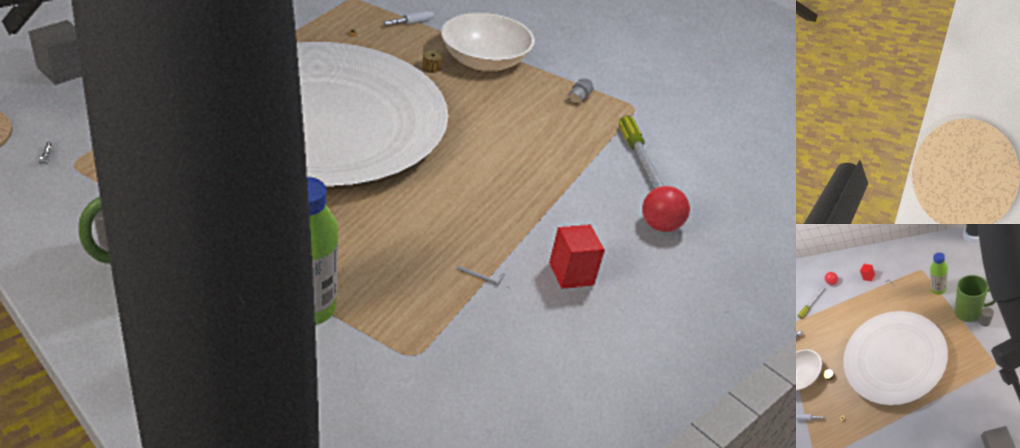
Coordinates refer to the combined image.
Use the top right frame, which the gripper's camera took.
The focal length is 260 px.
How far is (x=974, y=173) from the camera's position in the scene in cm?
20.5

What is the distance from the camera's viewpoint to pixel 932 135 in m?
0.225

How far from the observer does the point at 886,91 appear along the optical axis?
118.2 centimetres

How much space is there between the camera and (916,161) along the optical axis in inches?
8.95

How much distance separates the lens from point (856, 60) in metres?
1.267

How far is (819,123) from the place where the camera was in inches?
50.67
